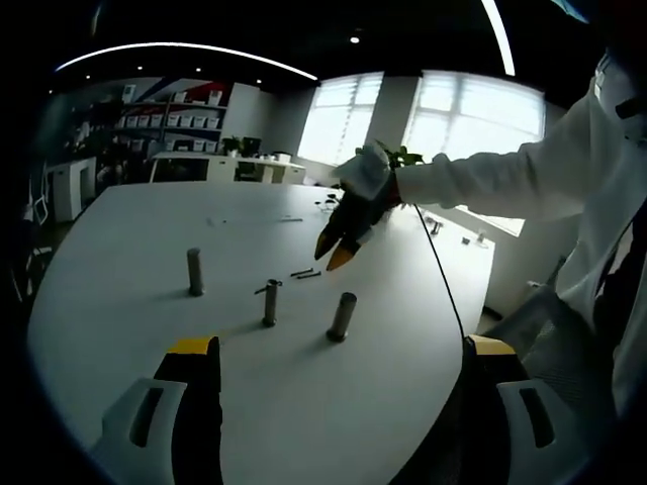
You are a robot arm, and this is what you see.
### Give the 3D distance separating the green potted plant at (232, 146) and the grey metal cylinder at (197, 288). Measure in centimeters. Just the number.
338.0

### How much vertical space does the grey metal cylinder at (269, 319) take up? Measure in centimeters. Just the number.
6.4

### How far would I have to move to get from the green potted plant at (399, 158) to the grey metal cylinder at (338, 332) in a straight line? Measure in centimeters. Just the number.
88.1

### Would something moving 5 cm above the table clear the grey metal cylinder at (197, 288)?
no

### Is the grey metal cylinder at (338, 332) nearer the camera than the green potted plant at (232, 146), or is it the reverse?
grey metal cylinder

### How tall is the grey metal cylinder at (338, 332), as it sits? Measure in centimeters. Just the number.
6.4

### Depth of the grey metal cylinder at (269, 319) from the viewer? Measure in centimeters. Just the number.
24.6

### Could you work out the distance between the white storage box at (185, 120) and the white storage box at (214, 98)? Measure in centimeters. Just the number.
88.7

